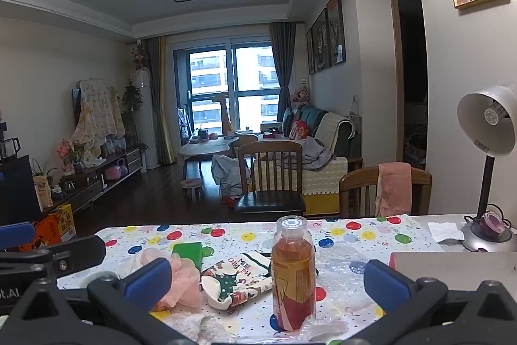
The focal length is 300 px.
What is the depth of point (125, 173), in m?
3.844
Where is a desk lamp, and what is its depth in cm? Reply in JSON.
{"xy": [486, 167], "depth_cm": 58.8}
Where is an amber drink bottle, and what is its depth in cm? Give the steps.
Location: (292, 271)
Edge pixels: (271, 274), (315, 272)
Size in the image = √((315 − 271)² + (274 − 272)²) = 44 px
Real size ≈ 6.3 cm
Depth = focal length × real size ÷ size in the image = 300 × 6.3 ÷ 44 = 43.0 cm
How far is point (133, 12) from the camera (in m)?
3.320
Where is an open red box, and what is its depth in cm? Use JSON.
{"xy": [454, 271], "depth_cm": 41.7}
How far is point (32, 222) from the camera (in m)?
1.879
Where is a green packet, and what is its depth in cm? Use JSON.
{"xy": [187, 251], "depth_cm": 64.5}
